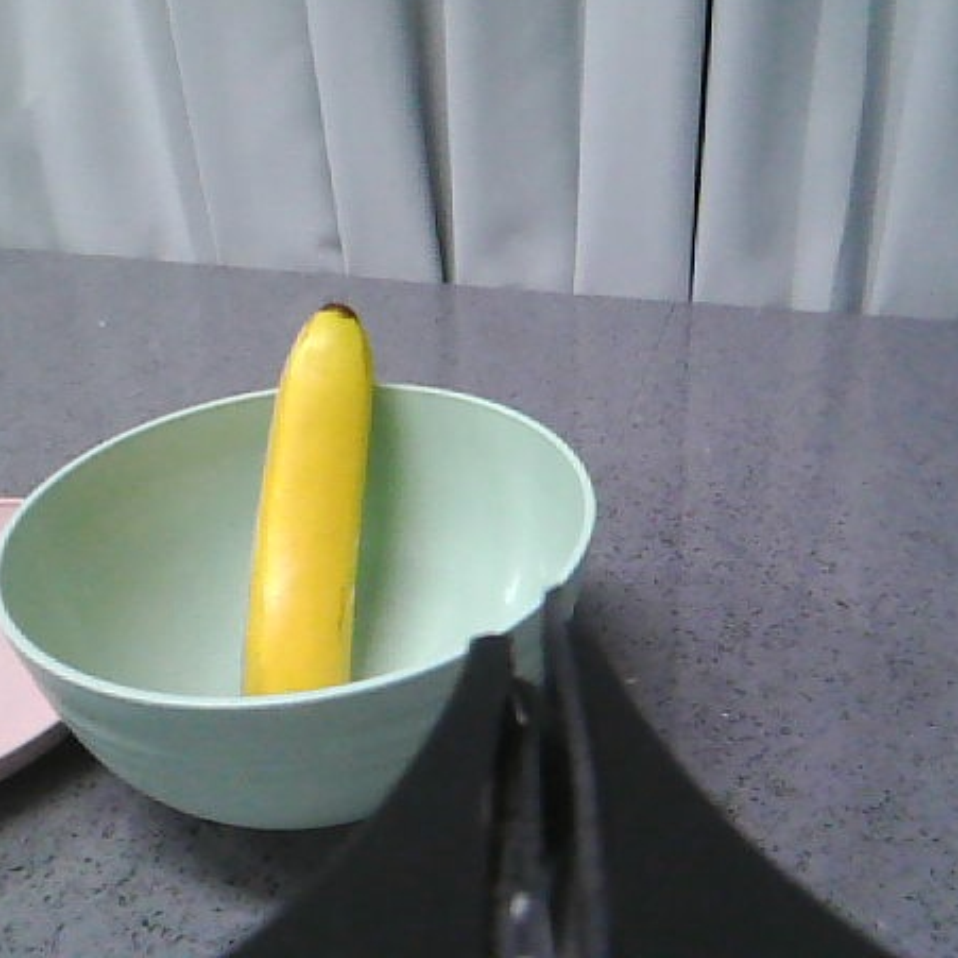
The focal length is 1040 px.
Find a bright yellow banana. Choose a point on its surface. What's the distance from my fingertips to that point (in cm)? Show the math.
Where the fingertips would meet: pixel (543, 710), depth ≈ 11.7 cm
Bright yellow banana: pixel (298, 638), depth ≈ 37.0 cm
Ahead = object depth - fingertip depth = 37.0 - 11.7 = 25.3 cm
Right of the fingertips ≈ -8.0 cm
Down from the fingertips ≈ 4.4 cm
Distance = √(ahead² + right² + down²) = √(25.3² + (-8.0)² + 4.4²) = 26.9 cm
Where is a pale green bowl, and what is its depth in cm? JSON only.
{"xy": [120, 580], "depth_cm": 39.7}
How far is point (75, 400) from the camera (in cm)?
66.4
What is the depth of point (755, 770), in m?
0.38
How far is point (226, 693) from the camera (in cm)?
40.0
